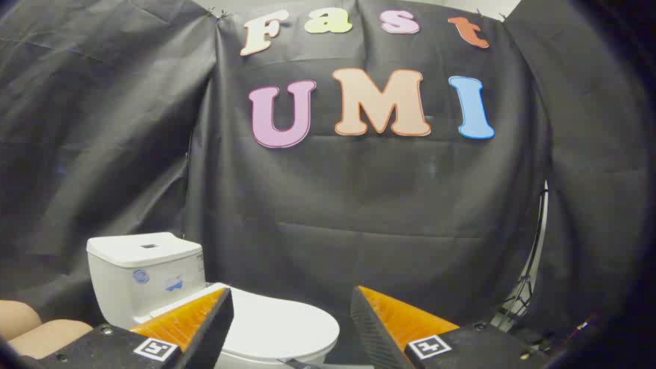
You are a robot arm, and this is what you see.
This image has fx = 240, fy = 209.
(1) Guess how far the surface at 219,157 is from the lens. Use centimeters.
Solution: 91.2
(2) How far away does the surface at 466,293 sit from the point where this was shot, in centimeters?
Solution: 67.4
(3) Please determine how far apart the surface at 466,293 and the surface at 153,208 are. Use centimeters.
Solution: 121.9
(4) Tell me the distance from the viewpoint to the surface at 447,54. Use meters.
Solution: 0.810
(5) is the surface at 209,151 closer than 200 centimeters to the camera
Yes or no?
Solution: Yes
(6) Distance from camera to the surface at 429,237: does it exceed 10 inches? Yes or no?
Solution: Yes
